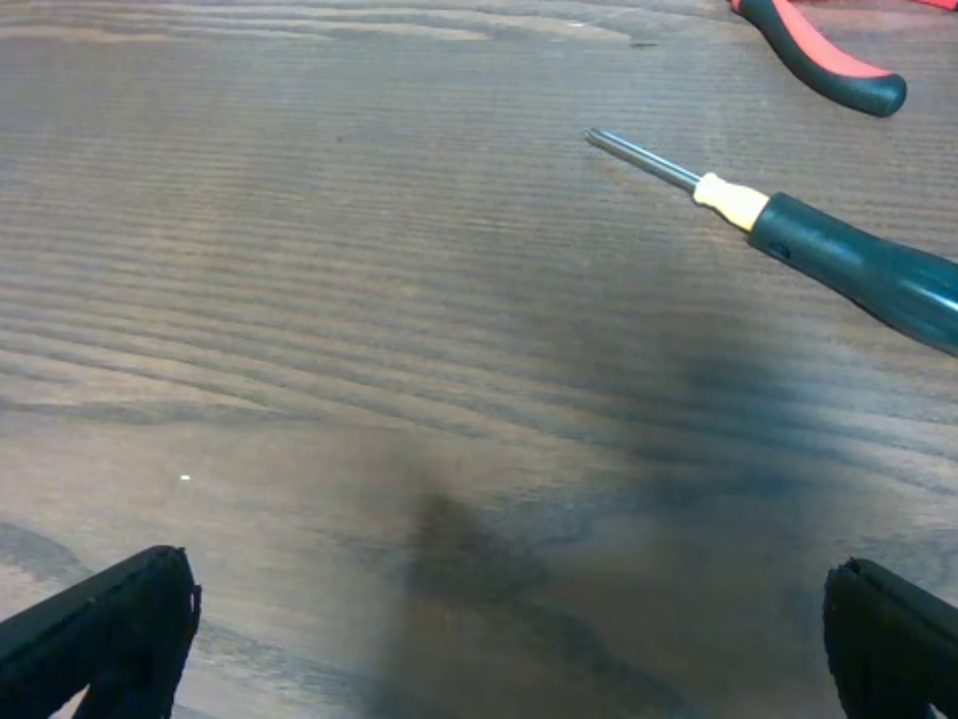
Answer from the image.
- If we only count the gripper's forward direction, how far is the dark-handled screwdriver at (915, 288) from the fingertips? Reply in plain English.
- Estimated 10.0 cm.
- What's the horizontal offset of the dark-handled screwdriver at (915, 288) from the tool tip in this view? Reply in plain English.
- My estimate is 11.3 cm to the right.
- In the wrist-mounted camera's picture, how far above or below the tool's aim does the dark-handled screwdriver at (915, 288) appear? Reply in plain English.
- I'd say 1.1 cm up.
